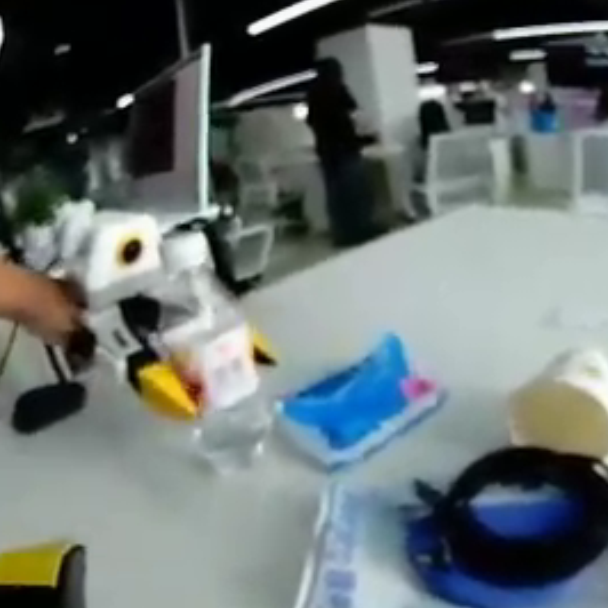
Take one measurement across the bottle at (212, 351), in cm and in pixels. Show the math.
True size ≈ 5.5 cm
Edges: (173, 362), (253, 340)
Apparent size = sqrt((253 - 173)^2 + (362 - 340)^2) = 83 px
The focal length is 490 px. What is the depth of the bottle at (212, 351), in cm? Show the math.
Depth = focal length * true size / apparent size = 490 * 5.5 / 83 = 32.5 cm
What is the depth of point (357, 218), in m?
3.481
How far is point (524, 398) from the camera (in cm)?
29.4
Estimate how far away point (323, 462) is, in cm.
33.5
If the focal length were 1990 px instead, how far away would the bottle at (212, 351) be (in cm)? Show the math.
Depth = focal length * true size / apparent size = 1990 * 5.5 / 83 = 131.9 cm
